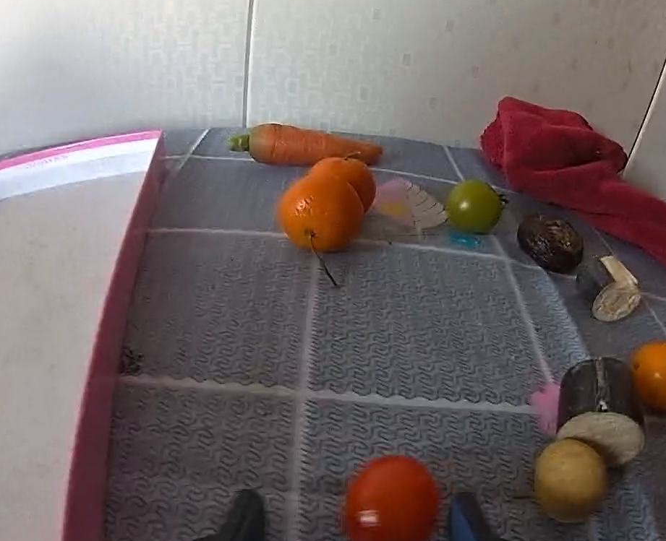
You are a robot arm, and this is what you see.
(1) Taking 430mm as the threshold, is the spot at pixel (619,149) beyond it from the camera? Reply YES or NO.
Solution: NO.
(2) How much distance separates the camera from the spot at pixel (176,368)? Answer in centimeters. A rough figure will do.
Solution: Approximately 16cm.
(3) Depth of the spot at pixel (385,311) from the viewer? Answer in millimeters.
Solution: Approximately 196mm.
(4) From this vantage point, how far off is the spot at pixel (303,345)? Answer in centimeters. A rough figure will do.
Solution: Approximately 17cm.
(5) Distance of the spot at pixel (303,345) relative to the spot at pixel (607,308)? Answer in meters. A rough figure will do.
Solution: Approximately 0.16m.
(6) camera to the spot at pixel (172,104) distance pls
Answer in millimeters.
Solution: Approximately 374mm.
